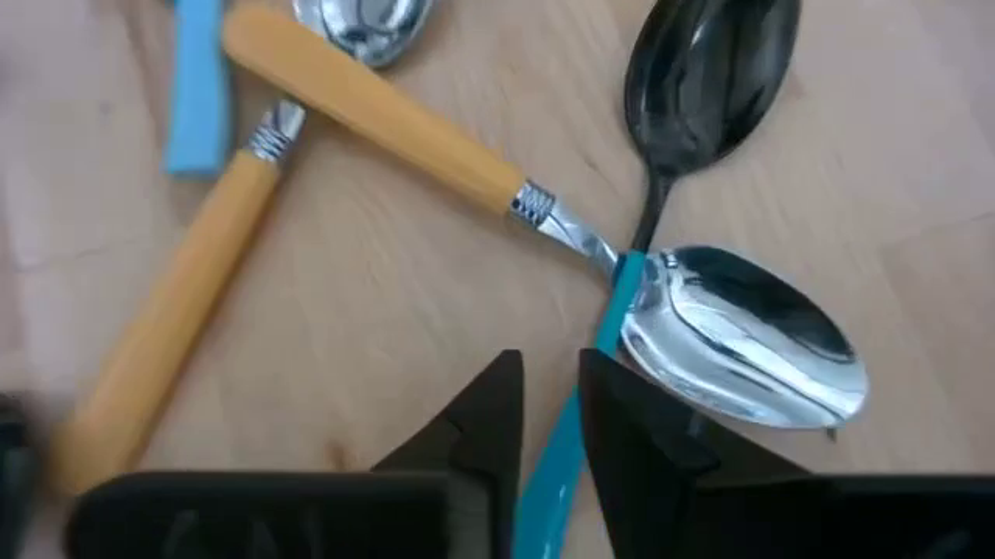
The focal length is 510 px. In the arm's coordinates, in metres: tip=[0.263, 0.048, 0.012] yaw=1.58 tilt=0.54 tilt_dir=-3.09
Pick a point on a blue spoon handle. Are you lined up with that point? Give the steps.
Blue spoon handle: pixel (548, 460)
Where the gripper would land: (544, 368)
Error right in the image ≈ 0.001 m
Error up in the image ≈ -0.023 m
Image right, in the arm's axes = (cos(yaw), sin(yaw)) = (cos(1.58), sin(1.58)) = (-0.009, 1.000)
Image up, in the arm's axes = (-sin(yaw), cos(yaw)) = (-1.000, -0.009)
Move = error right * image right + error up * image up = 0.001 * (-0.009, 1.000) + (-0.023) * (-1.000, -0.009) = (0.023, 0.001) m
Target = tip + move = (0.263, 0.048) + (0.023, 0.001) = (0.286, 0.049) m
Length of the move = sqrt(0.023^2 + 0.001^2) = 0.023 m
Lined up (within 0.02 m)? 0.023 >= 0.02, so no
